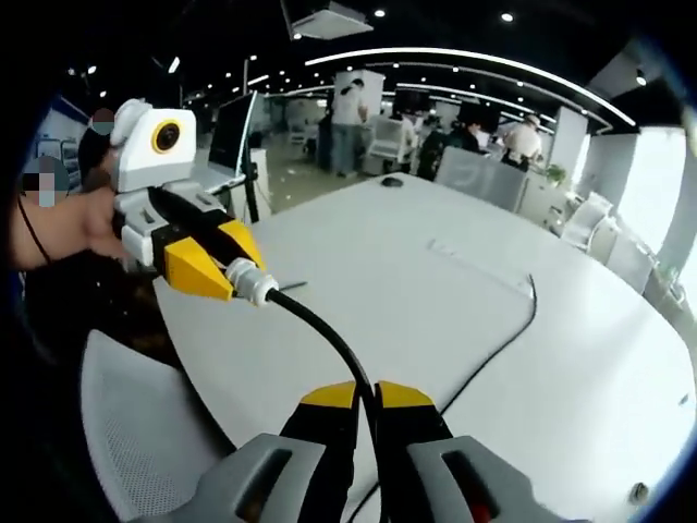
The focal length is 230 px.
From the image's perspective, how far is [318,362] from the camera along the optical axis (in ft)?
1.032

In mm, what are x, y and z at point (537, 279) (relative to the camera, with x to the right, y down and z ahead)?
(493, 24, 500)

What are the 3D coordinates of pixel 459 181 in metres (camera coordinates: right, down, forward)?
(0.491, -0.441, 1.004)

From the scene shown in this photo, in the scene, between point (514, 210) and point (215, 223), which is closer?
point (215, 223)

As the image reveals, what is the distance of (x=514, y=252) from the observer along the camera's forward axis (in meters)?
0.601

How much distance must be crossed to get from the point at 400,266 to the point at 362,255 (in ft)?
0.298

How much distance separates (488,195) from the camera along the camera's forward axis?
0.938m

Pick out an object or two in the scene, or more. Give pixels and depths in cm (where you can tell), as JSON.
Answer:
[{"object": "cable", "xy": [332, 335]}, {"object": "gland", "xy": [258, 286], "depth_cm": 11.1}]

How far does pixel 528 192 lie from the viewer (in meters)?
2.272

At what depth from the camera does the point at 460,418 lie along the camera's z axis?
246 mm

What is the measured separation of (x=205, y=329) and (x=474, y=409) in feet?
1.481

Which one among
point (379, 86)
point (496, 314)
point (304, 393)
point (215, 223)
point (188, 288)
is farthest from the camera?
point (379, 86)

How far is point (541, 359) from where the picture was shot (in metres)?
0.309

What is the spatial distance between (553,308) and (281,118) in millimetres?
5633

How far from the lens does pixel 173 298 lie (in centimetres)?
37.6

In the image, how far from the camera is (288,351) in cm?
32.4

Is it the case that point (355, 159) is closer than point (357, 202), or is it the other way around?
point (357, 202)

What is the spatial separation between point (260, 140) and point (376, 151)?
3.212m
